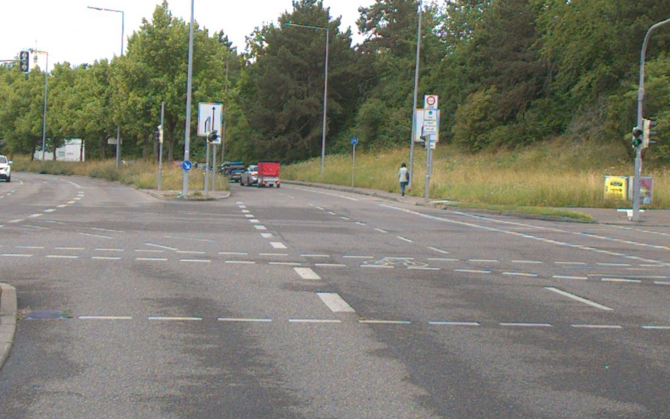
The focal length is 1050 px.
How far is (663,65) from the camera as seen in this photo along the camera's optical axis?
1990 inches

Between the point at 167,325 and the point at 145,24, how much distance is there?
54162mm

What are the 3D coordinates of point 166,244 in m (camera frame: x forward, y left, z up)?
(19.46, 3.15, -0.63)

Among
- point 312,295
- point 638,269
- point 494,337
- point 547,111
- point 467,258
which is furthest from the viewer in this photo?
point 547,111

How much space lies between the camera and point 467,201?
44.6 m

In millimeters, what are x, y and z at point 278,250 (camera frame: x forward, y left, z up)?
(18620, 1002, -681)

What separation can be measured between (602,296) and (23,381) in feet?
26.1

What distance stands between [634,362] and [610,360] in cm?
18

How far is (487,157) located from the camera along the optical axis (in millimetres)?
67146

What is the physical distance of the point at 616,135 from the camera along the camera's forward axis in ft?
182

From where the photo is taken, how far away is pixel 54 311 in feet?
34.3

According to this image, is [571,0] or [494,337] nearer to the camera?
[494,337]

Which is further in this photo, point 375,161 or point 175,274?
point 375,161

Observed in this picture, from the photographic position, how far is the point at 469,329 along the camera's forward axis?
9.94 metres

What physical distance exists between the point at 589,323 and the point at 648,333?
2.12 feet

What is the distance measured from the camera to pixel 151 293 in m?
11.8

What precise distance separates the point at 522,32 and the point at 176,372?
6699 cm

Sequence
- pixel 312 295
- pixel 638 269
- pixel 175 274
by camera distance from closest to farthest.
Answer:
pixel 312 295
pixel 175 274
pixel 638 269

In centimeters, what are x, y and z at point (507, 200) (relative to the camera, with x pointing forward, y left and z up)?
(4224, -679, 35)

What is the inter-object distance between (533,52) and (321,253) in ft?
182

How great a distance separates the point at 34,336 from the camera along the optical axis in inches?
353

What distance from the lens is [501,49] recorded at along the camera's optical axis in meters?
71.3

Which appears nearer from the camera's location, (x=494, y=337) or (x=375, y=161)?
(x=494, y=337)
